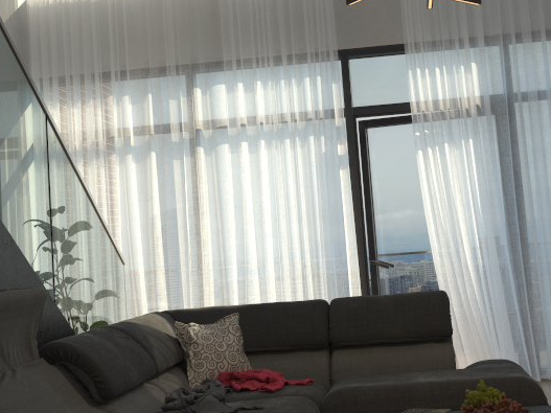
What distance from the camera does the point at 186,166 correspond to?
267 inches

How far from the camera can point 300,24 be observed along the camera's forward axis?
22.3 feet

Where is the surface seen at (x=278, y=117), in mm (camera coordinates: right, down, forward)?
(23, -645, 6707)

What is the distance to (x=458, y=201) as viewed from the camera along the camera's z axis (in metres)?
6.44

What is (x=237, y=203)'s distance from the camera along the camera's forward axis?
6.71 m

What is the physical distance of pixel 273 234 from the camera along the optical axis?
6677 millimetres

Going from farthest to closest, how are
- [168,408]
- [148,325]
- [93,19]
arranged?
[93,19] → [148,325] → [168,408]

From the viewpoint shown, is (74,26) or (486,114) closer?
(486,114)

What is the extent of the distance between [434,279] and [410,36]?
1.81m

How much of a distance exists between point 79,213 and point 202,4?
274 centimetres

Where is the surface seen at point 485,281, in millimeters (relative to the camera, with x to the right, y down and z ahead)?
(1451, 519, 6379)

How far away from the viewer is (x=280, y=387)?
435 cm

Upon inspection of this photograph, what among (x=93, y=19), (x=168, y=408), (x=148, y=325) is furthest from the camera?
(x=93, y=19)

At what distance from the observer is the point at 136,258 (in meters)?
6.90

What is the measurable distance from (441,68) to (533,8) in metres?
0.79

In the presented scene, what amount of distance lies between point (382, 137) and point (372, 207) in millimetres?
539

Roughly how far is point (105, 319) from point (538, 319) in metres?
3.13

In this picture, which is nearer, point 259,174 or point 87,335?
point 87,335

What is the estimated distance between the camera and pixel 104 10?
7.02m

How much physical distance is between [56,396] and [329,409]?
1275 mm

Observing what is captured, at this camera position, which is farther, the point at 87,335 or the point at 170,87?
the point at 170,87

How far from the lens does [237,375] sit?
15.0 feet

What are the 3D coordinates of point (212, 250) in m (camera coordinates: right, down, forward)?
(-0.45, 0.31, 6.69)
